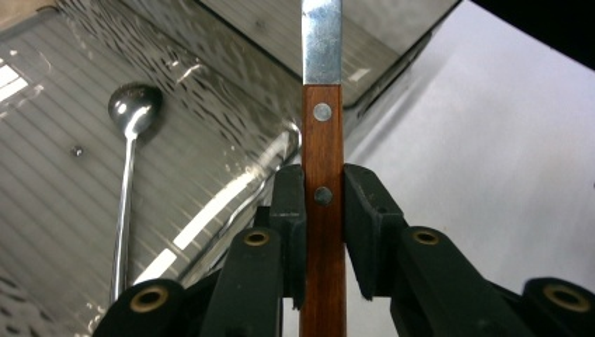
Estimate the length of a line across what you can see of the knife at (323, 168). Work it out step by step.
Real size: about 1.1 cm
Edge pixels: (303, 168), (341, 168)
Size in the image = 341 - 303 = 38 px
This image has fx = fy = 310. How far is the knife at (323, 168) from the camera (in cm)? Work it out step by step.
Distance = focal length * real size / size in the image = 310 * 1.1 / 38 = 9.0 cm
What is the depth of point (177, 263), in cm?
19.4
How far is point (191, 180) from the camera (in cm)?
21.6
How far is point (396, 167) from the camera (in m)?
0.244
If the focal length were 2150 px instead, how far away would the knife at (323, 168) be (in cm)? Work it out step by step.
Distance = focal length * real size / size in the image = 2150 * 1.1 / 38 = 62.2 cm
